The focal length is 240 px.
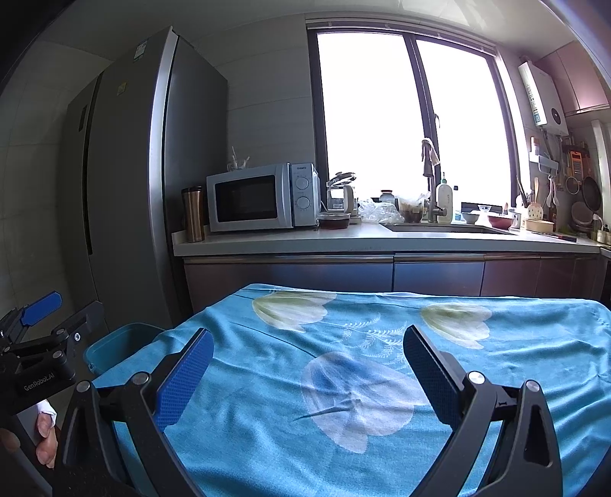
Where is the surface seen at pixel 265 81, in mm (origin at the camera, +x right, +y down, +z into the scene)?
(-243, -1057, 1037)

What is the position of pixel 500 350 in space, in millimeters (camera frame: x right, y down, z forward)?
(268, 118, 228)

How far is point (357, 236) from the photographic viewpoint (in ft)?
2.27

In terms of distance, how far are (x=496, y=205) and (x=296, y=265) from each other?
1.34 metres

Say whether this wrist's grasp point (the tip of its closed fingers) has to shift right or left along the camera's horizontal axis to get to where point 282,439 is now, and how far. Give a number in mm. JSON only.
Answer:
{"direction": "left", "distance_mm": 23}

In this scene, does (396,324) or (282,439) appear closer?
(282,439)

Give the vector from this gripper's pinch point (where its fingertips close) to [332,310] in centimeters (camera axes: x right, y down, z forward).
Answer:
(4.3, 4.3, 27.7)

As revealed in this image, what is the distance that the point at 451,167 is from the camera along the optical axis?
1142 mm

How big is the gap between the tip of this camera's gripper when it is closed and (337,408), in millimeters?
127

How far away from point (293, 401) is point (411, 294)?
306 millimetres

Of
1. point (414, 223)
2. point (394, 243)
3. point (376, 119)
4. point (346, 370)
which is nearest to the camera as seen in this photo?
point (346, 370)

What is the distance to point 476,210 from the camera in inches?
42.90

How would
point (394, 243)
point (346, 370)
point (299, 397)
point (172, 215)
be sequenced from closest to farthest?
point (299, 397), point (346, 370), point (394, 243), point (172, 215)

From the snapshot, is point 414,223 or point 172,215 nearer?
point 172,215

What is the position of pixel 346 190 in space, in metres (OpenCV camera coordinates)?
(0.174, -0.333, 1.008)

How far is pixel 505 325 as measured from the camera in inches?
10.75

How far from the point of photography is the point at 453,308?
34.0cm

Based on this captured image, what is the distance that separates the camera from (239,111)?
1098 millimetres

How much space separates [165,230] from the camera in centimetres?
72.0

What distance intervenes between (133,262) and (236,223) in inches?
17.42

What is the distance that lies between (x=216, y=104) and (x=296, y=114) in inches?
17.31

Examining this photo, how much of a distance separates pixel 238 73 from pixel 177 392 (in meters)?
1.58

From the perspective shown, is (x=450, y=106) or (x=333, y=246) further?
(x=450, y=106)

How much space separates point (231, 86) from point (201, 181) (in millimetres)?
695

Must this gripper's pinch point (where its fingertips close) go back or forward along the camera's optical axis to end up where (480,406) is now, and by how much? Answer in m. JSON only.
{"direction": "back", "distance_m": 0.081}

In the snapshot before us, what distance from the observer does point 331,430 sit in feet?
0.56

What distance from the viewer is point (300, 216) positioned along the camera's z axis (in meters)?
0.87
